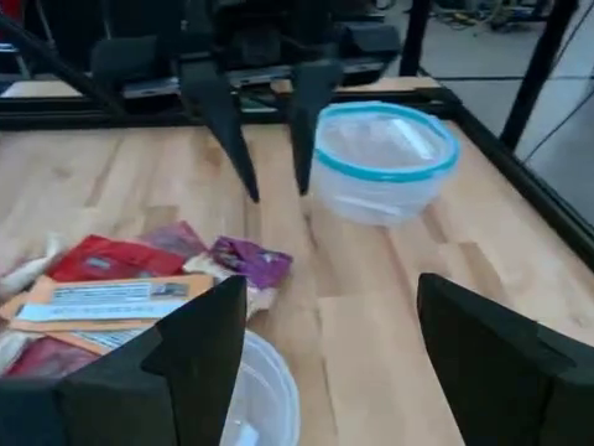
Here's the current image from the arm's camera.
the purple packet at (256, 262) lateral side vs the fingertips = left
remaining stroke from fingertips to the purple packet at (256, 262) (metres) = 0.216
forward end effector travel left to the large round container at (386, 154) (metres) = 0.317
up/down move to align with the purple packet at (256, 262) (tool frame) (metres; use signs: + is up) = -0.096
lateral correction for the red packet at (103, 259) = left
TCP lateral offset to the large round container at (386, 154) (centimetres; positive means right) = +8.1
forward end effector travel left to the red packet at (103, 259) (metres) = 0.231
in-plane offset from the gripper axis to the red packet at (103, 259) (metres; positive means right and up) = -0.187, -0.102
